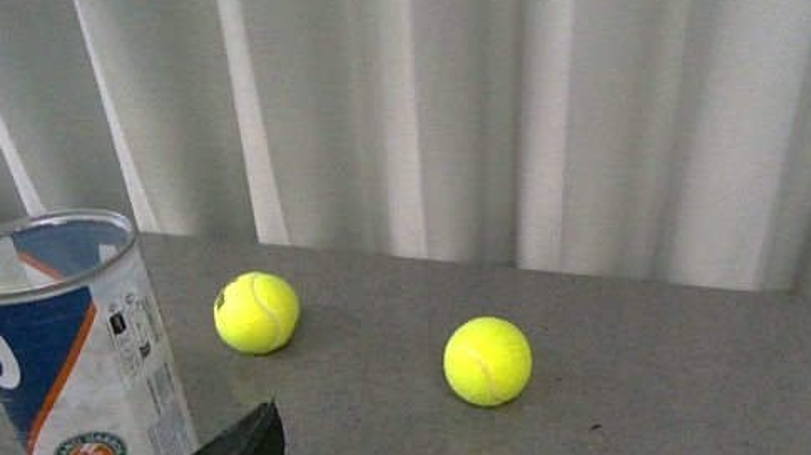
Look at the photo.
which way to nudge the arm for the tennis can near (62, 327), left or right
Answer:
left
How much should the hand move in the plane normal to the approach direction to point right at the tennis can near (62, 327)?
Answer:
left: 18.8 cm, down: 8.6 cm
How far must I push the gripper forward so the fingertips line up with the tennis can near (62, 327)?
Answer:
15.1 cm
